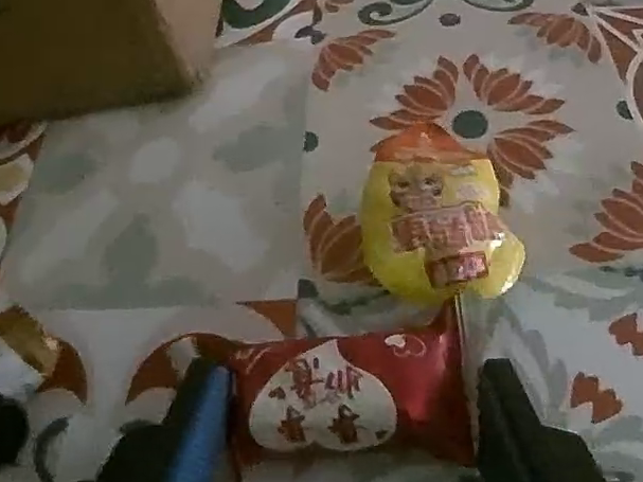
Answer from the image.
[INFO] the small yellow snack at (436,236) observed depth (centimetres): 13
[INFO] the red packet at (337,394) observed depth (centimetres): 11
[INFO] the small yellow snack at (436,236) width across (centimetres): 3
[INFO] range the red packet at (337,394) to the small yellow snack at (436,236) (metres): 0.04
